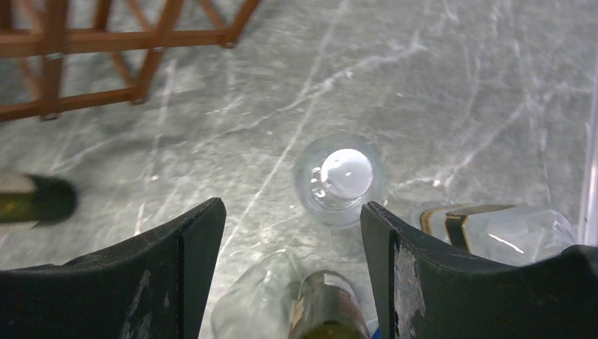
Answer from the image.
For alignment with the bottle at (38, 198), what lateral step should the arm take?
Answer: Just about 32.6 centimeters left.
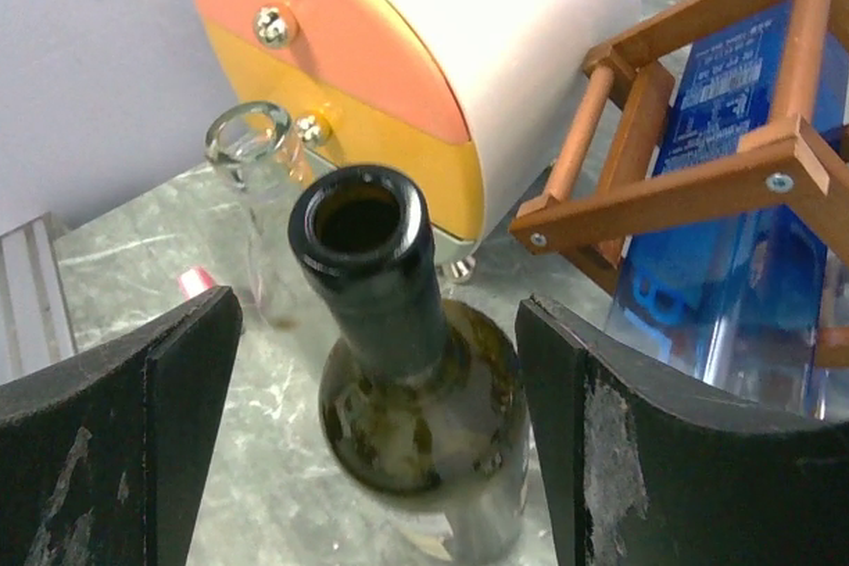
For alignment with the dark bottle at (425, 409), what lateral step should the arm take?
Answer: Just about 1.3 centimeters right.
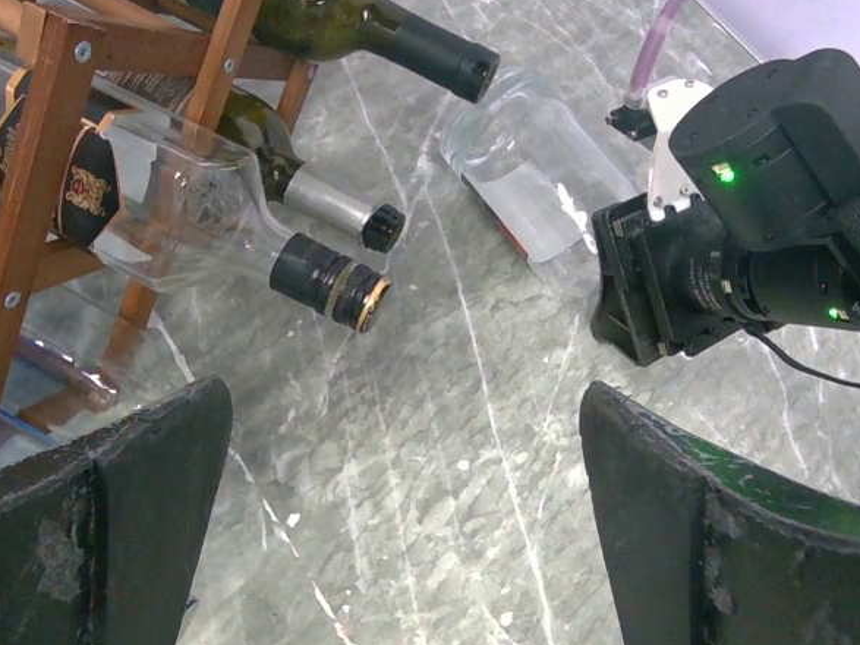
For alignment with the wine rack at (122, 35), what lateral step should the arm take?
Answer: Just about 11.9 centimeters left.
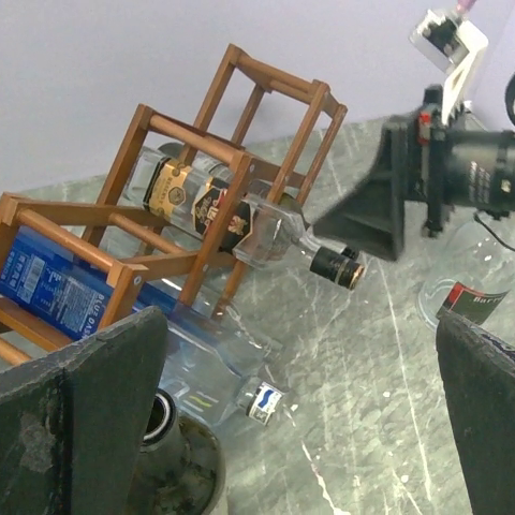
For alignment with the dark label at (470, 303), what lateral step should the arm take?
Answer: Just about 18.0 centimeters right.
